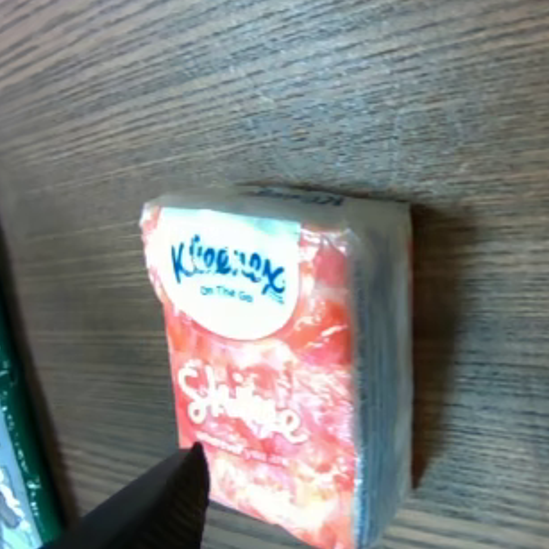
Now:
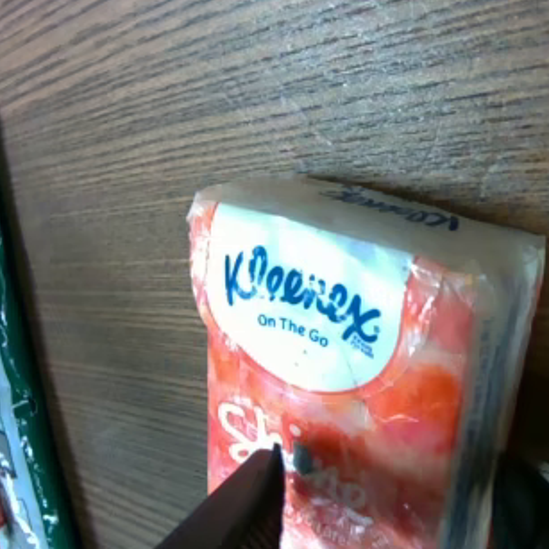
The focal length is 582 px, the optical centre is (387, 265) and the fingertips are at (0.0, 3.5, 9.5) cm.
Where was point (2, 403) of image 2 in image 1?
out of view
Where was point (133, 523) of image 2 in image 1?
[112, 480]
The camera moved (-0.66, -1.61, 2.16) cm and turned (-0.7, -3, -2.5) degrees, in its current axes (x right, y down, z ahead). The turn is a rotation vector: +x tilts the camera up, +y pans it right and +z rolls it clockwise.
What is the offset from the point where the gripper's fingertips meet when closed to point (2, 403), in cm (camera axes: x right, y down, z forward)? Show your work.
Same point in image 1: out of view, so can't triangulate
Depth: about 19.9 cm
Right of the camera: about -13.3 cm
Down from the camera: about 4.8 cm
From the fingertips = (right, down, depth) - fingertips = (-13.3, 4.8, 19.9) - (0.0, 3.5, 9.5) = (-13.3, 1.3, 10.4) cm
Would the fingertips close on that exact spot? no
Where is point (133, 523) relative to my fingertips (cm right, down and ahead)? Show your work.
Same point in image 1: (112, 480)
Lens distortion: small
Without the rotation = (112, 480) rotated by (0.7, 3, 2.5) degrees = (141, 456)
Parallax in y = 456 - 523 = -67 px
Pixels from centre = 456 - 265 = 191 px
Depth = (focal length * move down - pixels from centre * move ahead) / parallax = (582 * (-1.61) - 191 * 2.16) / (-67) = (-937.02 - 412.56) / (-67) = -1349.58 / (-67) = 20.1 cm
Right of the camera: about -8.9 cm
Down from the camera: about 9.0 cm
From the fingertips = (right, down, depth) - fingertips = (-8.9, 9.0, 20.1) - (0.0, 3.5, 9.5) = (-8.9, 5.5, 10.6) cm
Would the fingertips close on that exact spot? no
